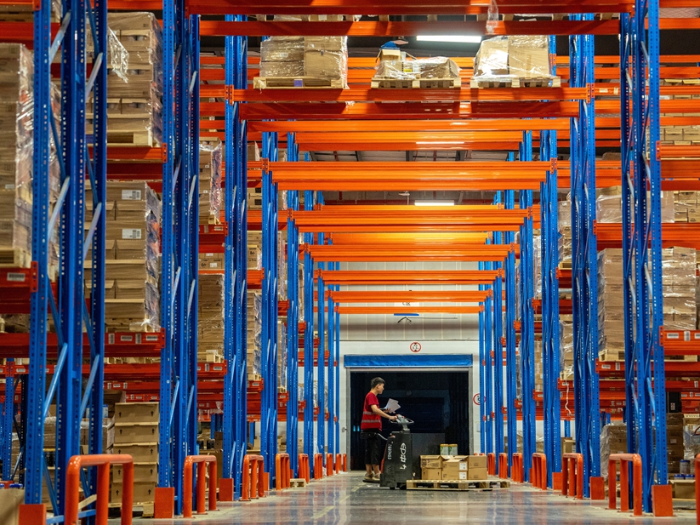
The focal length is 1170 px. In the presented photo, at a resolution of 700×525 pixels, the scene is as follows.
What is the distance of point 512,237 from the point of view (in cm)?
2951

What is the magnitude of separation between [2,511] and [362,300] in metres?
23.6

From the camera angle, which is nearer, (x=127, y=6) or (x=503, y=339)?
(x=127, y=6)

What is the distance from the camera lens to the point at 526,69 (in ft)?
48.9

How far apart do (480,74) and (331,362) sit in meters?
20.6

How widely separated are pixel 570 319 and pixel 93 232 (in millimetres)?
14039

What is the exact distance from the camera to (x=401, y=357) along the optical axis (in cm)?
3846

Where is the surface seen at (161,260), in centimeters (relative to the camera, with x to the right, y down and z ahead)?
(-200, -2, 1252)

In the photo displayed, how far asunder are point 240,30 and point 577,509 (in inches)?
263

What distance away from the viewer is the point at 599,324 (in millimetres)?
15028

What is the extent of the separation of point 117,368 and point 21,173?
638 cm

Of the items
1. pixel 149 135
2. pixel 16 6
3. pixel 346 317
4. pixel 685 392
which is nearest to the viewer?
pixel 16 6

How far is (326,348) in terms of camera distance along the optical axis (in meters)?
33.4

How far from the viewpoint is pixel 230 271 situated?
15.5m

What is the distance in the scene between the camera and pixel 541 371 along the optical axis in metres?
26.7

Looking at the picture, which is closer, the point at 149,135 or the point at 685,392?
the point at 149,135

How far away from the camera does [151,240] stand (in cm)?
1162

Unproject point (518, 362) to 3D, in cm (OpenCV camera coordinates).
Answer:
(446, 266, 3082)

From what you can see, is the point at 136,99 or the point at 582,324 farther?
the point at 582,324

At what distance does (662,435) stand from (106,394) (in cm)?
844

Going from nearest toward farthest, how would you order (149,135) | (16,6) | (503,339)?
(16,6) → (149,135) → (503,339)

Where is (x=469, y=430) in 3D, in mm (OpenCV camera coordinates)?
(4006, 5602, 38947)

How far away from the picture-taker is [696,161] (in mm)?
12218
